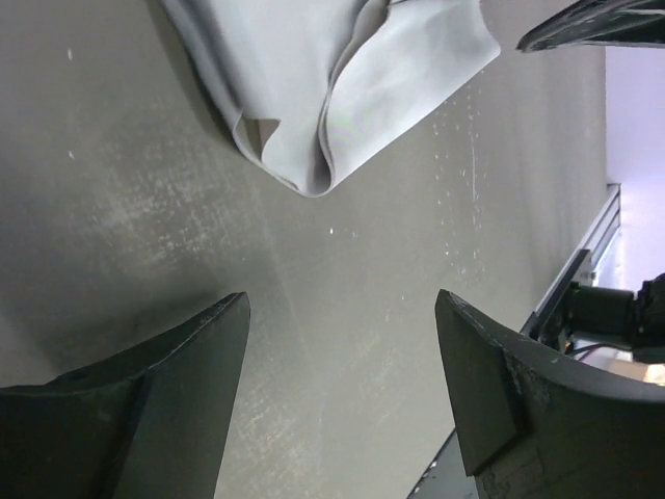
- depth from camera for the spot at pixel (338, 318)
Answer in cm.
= 20.2
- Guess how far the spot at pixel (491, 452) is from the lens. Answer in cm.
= 9.2
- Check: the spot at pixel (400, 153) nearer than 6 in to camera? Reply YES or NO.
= NO
